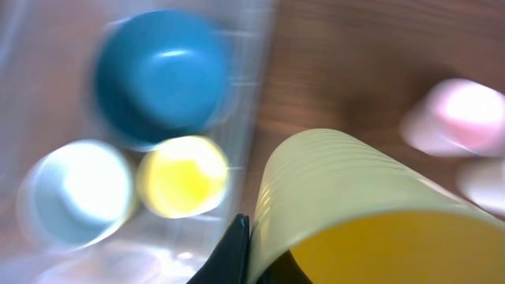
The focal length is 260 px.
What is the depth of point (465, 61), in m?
0.373
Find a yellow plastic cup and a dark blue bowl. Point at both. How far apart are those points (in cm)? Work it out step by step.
Yellow plastic cup: pixel (183, 170), depth ≈ 26.0 cm
Dark blue bowl: pixel (160, 78), depth ≈ 36.5 cm
Difference in the image plane ≈ 13.3 cm
Depth difference = 36.5 − 26.0 = 10.5 cm
Straight-line distance = √(difference in the image plane² + depth difference²) = √(13.3² + 10.5²) = 16.9 cm
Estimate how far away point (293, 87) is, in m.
0.383
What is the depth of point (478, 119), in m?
0.298
